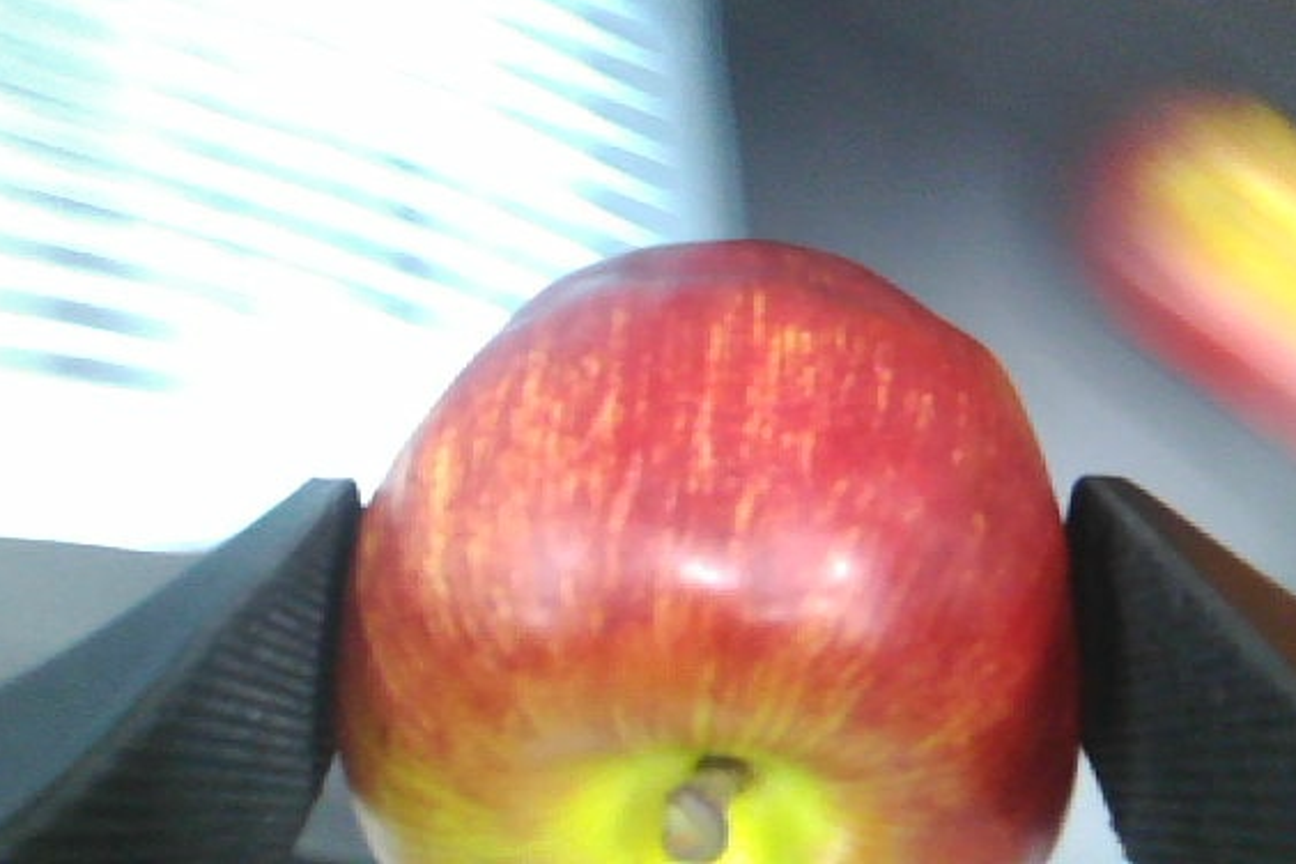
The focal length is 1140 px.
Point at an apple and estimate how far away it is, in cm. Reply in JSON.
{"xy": [708, 587], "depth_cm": 9.6}
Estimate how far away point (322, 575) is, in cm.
10.5
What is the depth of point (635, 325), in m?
0.116
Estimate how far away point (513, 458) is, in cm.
10.7
